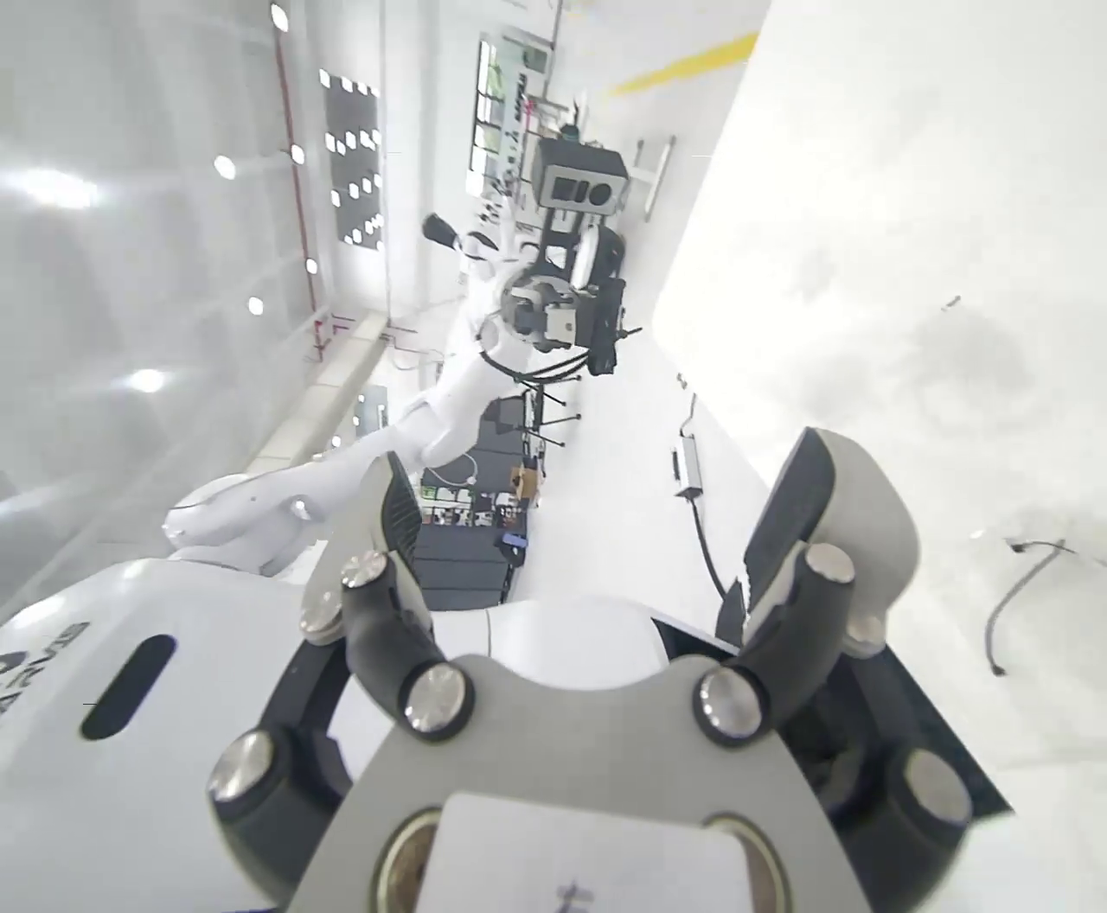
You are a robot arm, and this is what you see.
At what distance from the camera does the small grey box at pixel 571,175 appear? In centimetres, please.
27.6
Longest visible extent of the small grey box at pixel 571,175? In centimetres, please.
7.2
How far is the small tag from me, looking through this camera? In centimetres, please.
4.6
